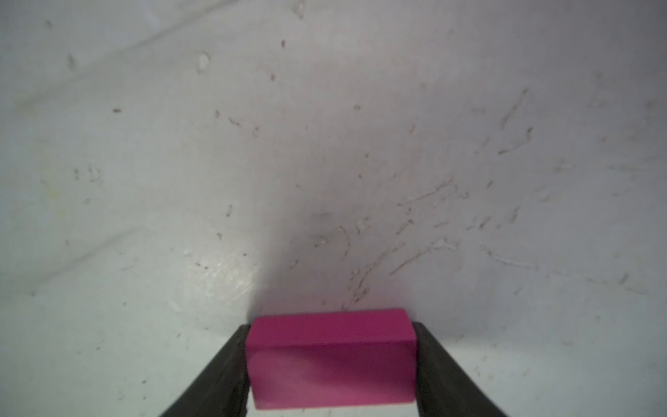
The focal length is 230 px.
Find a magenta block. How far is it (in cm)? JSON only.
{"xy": [332, 359], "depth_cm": 8.3}
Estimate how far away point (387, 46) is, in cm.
7.1
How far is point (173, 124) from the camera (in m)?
0.077
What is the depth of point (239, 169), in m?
0.081
